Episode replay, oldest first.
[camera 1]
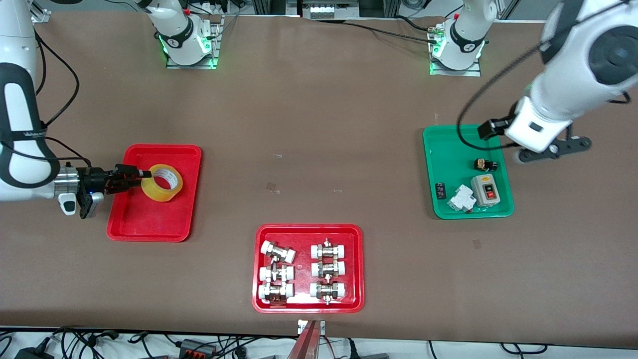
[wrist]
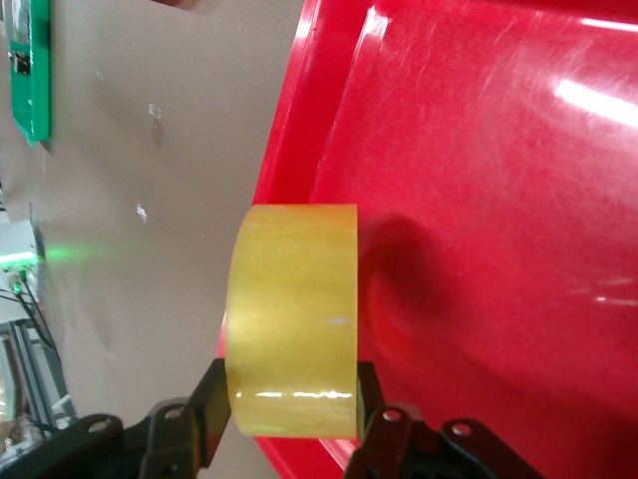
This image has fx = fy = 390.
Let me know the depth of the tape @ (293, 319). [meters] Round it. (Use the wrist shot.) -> 0.14
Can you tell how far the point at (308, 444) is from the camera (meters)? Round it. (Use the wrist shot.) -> 0.27
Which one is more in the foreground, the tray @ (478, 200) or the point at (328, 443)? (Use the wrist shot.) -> tray @ (478, 200)
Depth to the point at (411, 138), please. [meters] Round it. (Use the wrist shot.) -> 0.21
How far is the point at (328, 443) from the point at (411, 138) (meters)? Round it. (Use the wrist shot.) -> 0.21
